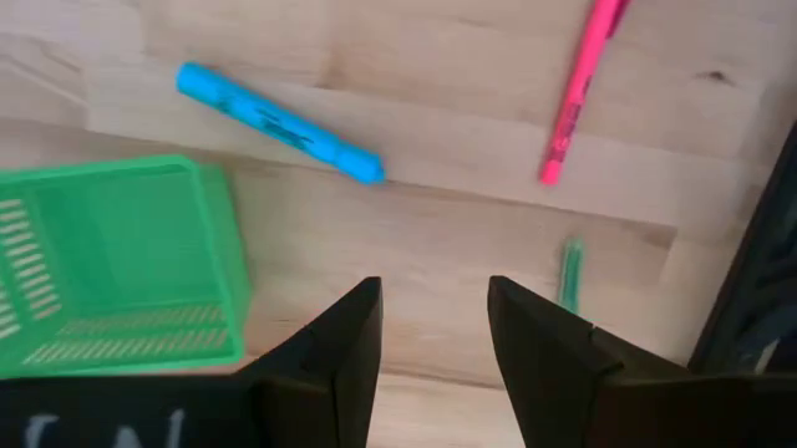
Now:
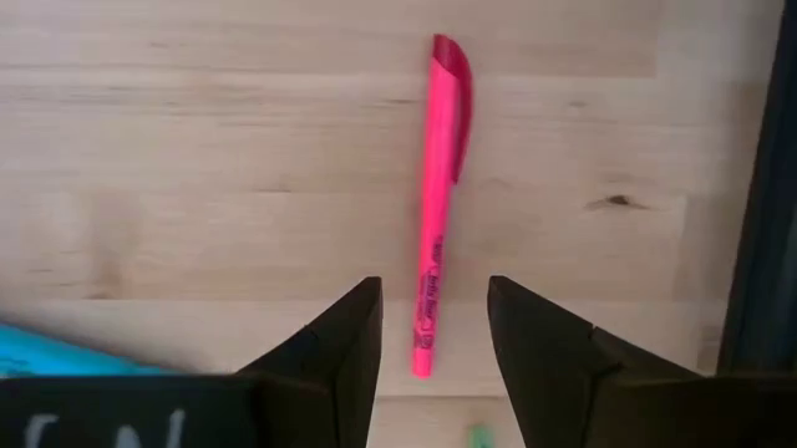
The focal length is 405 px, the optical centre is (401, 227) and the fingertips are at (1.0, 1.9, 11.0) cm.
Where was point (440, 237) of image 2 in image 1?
[590, 77]
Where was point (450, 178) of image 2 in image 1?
[609, 31]
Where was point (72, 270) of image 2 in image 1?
[310, 62]
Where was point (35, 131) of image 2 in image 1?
out of view
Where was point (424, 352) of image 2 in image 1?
[556, 165]
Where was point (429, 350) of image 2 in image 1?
[560, 164]
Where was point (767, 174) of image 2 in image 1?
out of view
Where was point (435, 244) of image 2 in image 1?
[586, 81]
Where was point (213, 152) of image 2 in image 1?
out of view
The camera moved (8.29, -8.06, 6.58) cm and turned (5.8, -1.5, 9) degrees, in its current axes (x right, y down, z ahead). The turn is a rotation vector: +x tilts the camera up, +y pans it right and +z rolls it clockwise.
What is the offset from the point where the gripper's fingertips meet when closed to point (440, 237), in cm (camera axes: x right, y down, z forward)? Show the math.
In image 1: (590, 77)
Lens distortion: small
With the camera's turn undone = (590, 77) rotated by (-5.8, 1.5, -9) degrees = (574, 93)
Parallax in y = 93 - 237 = -144 px
Pixels from centre = 93 - 227 = -134 px
Depth = (focal length * move down - pixels from centre * move ahead) / parallax = (405 * (-8.06) - (-134) * 6.58) / (-144) = (-3264.3 - (-881.72)) / (-144) = -2382.58 / (-144) = 16.5 cm
Right of the camera = (x - centre x) * depth / focal length = (440 - 401) * 16.5 / 405 = 1.6 cm
Down from the camera = (y - centre y) * depth / focal length = (237 - 227) * 16.5 / 405 = 0.4 cm
From the fingertips = (right, down, depth) - fingertips = (1.6, 0.4, 16.5) - (1.0, 1.9, 11.0) = (0.6, -1.5, 5.5) cm
If I closed now, would that point be between the fingertips? no
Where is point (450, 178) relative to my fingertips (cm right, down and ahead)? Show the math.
In image 1: (609, 31)
Lens distortion: small
With the camera's turn undone = (609, 31) rotated by (-5.8, 1.5, -9) degrees = (583, 48)
Parallax in x = 583 - 450 = 133 px
Pixels from centre = 583 - 401 = 182 px
Depth = (focal length * move right - pixels from centre * move ahead) / parallax = (405 * 8.29 - 182 * 6.58) / 133 = (3357.45 - 1197.56) / 133 = 2159.89 / 133 = 16.2 cm
Right of the camera = (x - centre x) * depth / focal length = (450 - 401) * 16.2 / 405 = 2.0 cm
Down from the camera = (y - centre y) * depth / focal length = (178 - 227) * 16.2 / 405 = -2.0 cm
From the fingertips = (right, down, depth) - fingertips = (2.0, -2.0, 16.2) - (1.0, 1.9, 11.0) = (1.0, -3.9, 5.2) cm
If I closed now, would that point be between the fingertips? no
